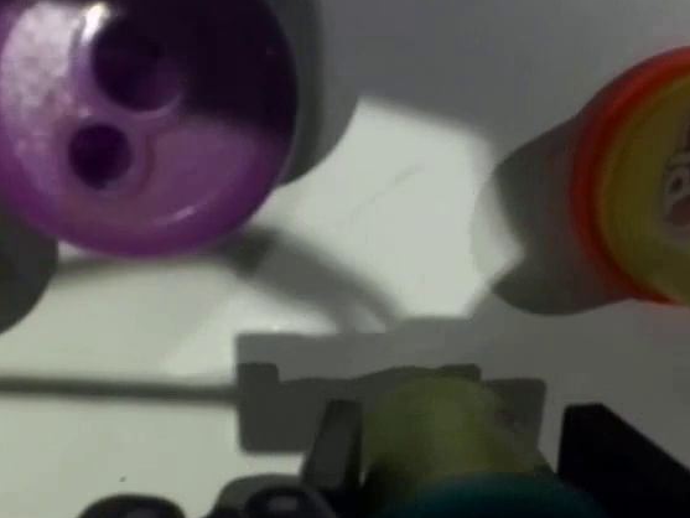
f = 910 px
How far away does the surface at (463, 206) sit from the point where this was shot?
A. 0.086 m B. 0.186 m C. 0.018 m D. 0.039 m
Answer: B. 0.186 m
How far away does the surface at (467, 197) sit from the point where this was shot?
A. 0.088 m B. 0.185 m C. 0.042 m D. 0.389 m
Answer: B. 0.185 m
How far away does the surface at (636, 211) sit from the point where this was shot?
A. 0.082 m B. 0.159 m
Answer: B. 0.159 m
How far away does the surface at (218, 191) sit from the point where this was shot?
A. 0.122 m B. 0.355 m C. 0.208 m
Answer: A. 0.122 m
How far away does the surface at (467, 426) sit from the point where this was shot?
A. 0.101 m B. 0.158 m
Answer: B. 0.158 m
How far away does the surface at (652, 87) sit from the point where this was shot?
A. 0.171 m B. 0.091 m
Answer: A. 0.171 m
